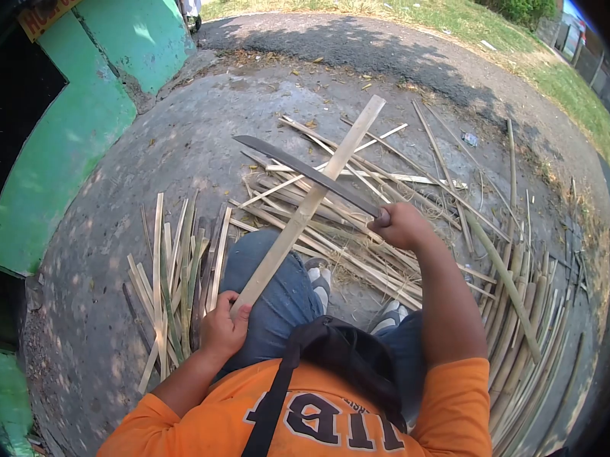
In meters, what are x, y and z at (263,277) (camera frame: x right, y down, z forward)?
(-0.073, 0.086, 0.399)

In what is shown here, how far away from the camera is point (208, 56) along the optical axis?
1.494m

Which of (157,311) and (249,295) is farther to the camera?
(157,311)

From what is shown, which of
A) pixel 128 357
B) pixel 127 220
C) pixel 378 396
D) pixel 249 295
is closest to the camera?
pixel 378 396

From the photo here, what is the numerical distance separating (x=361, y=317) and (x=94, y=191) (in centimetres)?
158.2

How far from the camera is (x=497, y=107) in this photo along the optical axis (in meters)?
1.020

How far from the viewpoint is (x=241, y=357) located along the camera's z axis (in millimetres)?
386

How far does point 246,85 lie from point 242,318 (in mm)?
1472

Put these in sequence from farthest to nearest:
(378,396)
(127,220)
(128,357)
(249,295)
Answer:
(127,220)
(128,357)
(249,295)
(378,396)

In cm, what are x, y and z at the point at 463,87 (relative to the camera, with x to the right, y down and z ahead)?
(106.5, -93.7, 107.5)

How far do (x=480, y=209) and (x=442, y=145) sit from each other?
385mm

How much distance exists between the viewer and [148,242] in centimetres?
84.9

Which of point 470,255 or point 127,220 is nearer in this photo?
point 470,255

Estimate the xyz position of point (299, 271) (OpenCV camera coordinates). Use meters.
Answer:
(-0.012, 0.085, 0.461)

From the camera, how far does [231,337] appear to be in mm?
353

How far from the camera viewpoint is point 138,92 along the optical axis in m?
1.173

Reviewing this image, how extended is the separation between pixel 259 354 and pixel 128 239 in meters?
0.908

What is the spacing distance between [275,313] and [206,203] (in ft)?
2.224

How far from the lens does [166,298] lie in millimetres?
726

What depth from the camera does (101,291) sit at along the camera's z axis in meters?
0.767

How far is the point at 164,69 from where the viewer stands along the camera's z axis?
1336 millimetres

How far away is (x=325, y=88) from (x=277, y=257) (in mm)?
1237
